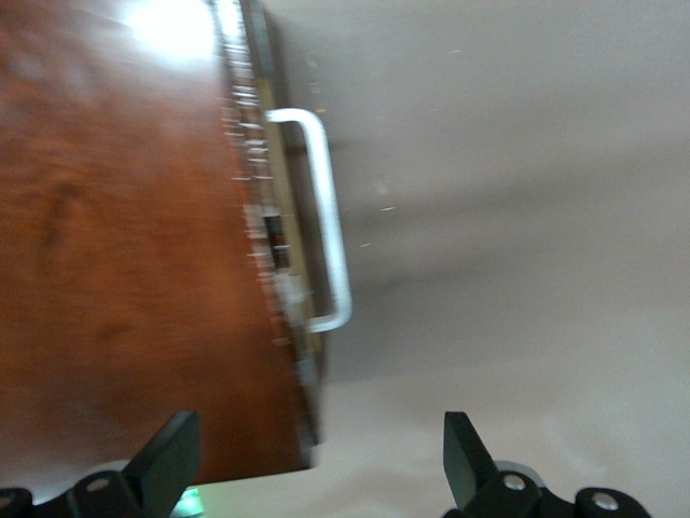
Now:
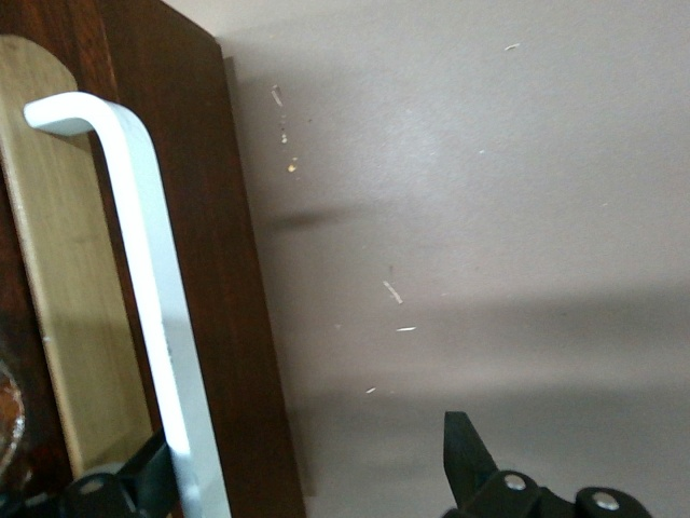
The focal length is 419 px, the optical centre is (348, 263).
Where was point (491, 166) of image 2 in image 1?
[436, 118]
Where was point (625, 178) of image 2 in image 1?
[498, 129]
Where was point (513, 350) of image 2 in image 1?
[440, 217]
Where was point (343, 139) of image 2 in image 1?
[353, 96]
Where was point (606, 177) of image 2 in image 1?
[490, 128]
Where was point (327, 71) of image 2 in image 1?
[345, 51]
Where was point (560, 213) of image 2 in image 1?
[467, 145]
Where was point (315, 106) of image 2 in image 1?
[336, 72]
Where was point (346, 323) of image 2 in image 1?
[350, 207]
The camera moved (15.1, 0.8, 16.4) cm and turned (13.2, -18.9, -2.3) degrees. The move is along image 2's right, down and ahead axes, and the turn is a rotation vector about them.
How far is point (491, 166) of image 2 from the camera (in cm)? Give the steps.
Same point in image 1: (436, 118)
Lens distortion: small
With the camera's turn undone = (436, 118) rotated by (-13.2, 18.9, 2.3) degrees = (593, 215)
Shift in x = 593 - 491 = 102 px
Pixels from centre = 593 - 348 = 245 px
Depth = (focal length · move right - pixels from centre · move ahead) / shift = (419 · 15.1 - 245 · 16.4) / 102 = (6326.9 - 4018) / 102 = 2308.9 / 102 = 22.6 cm
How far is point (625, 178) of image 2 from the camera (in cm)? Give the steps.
Same point in image 1: (498, 129)
Lens distortion: small
With the camera's turn undone = (498, 129) rotated by (-13.2, 18.9, 2.3) degrees = (674, 225)
Shift in x = 674 - 625 = 49 px
Pixels from centre = 674 - 348 = 326 px
Depth = (focal length · move right - pixels from centre · move ahead) / shift = (419 · 15.1 - 326 · 16.4) / 49 = (6326.9 - 5346.4) / 49 = 980.5 / 49 = 20.0 cm
